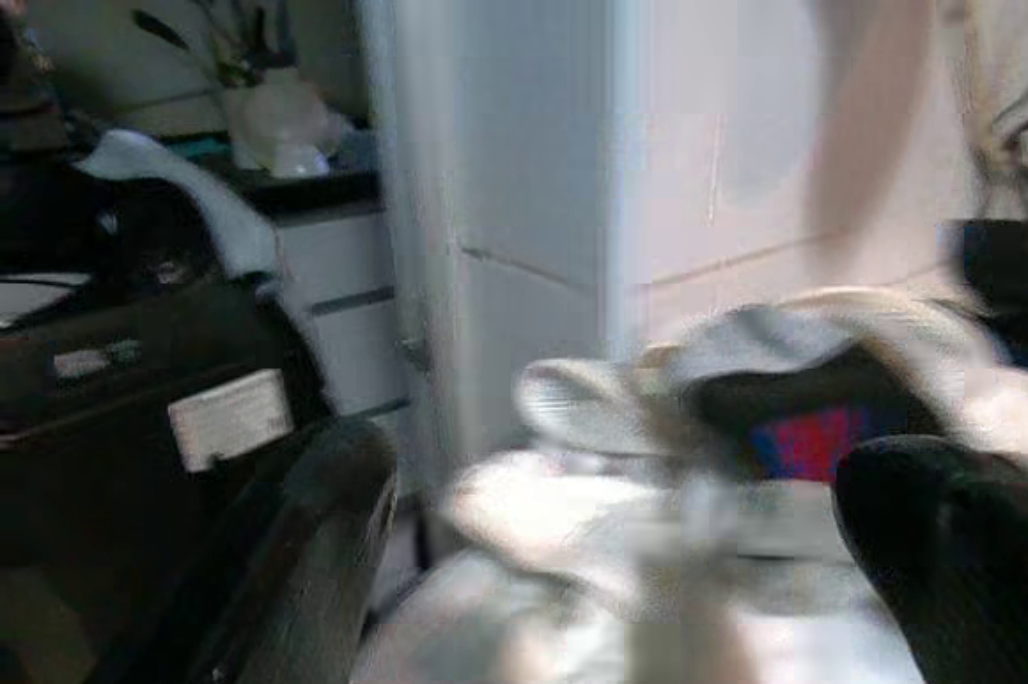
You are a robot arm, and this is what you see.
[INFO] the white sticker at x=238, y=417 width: 4.3 cm
